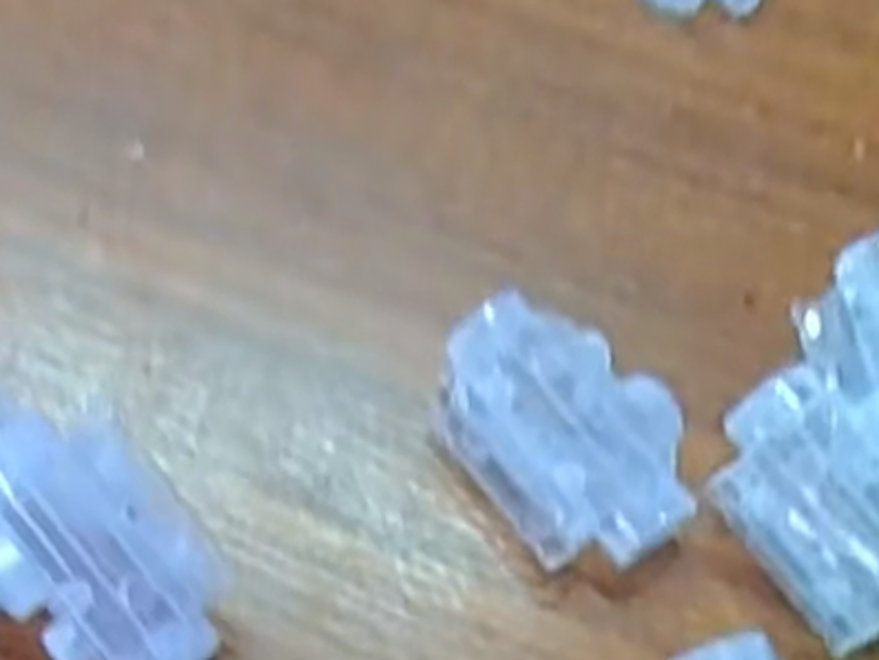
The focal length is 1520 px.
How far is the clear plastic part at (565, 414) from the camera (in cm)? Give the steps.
Edge pixels: (471, 310), (660, 544)
Physical size ≈ 7.4 cm
Apparent size = √((660 - 471)² + (544 - 310)²) = 301 px
Depth = focal length · physical size / apparent size = 1520 · 7.4 / 301 = 37.4 cm
